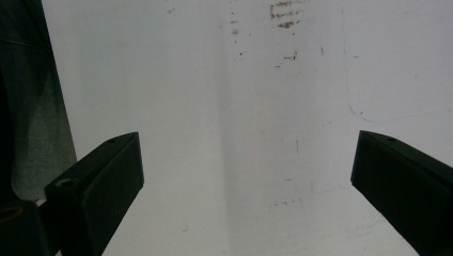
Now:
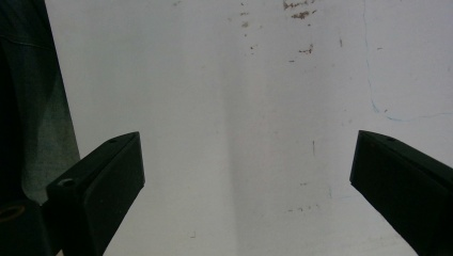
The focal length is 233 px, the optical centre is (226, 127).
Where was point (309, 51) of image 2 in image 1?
[293, 58]
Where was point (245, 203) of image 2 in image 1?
[234, 198]
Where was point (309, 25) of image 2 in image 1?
[293, 34]
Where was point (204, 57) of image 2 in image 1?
[197, 61]
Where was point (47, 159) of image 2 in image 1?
[38, 157]
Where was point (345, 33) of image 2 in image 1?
[326, 42]
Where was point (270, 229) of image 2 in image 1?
[257, 222]
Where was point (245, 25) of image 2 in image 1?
[235, 32]
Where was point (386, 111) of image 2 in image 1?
[361, 113]
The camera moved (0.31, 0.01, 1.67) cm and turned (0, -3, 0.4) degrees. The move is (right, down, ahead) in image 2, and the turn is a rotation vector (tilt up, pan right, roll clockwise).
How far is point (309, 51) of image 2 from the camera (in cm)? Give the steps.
In image 1: (293, 58)
Lens distortion: small
Corrected for the turn = (293, 58) rotated by (0, 3, -0.4) degrees = (306, 56)
Shift in y = 56 - 51 = 5 px, too small to triangulate
Depth ~ 22.7 cm
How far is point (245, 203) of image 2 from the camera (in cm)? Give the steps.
In image 1: (234, 198)
Lens distortion: small
Corrected for the turn = (234, 198) rotated by (0, 3, -0.4) degrees = (247, 198)
Shift in y = 198 - 203 = -5 px, too small to triangulate
Depth ~ 24.3 cm
